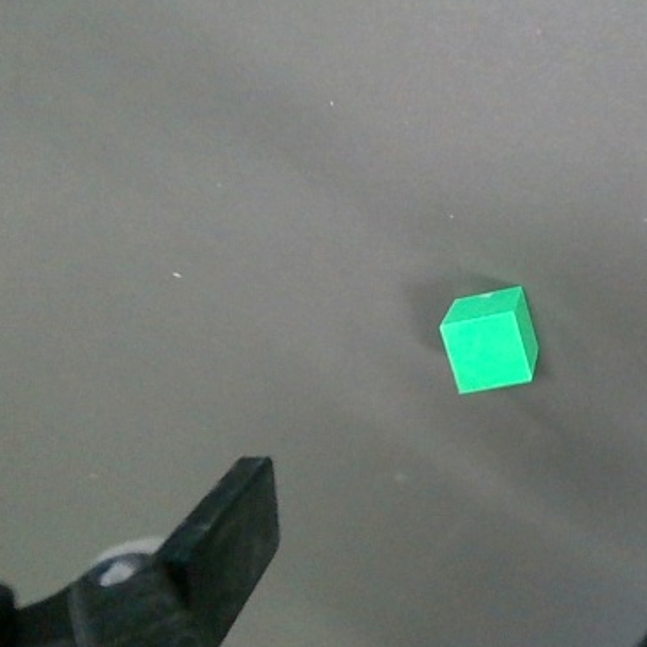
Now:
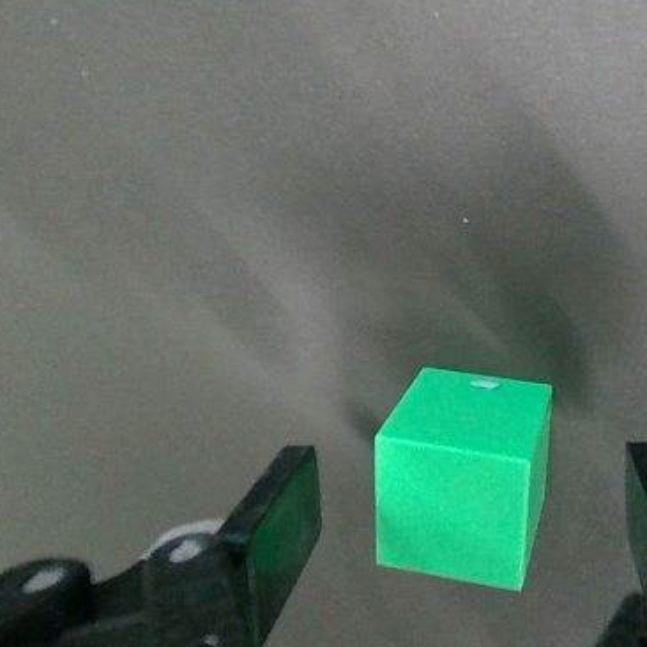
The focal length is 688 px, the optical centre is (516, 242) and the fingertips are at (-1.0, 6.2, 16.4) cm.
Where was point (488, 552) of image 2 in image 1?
[506, 356]
